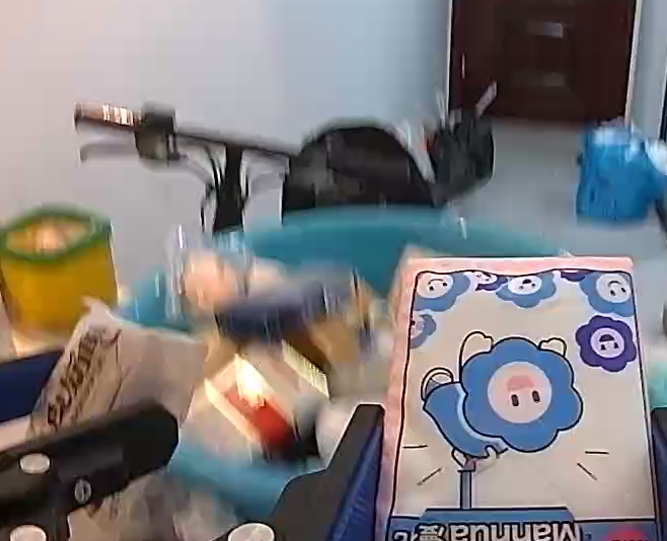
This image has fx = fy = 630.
- Give a pixel on a tissue pack, and its distance along the optical axis in inches. (Use 'absent' if it's out of view.)
= [523, 426], 4.1 inches
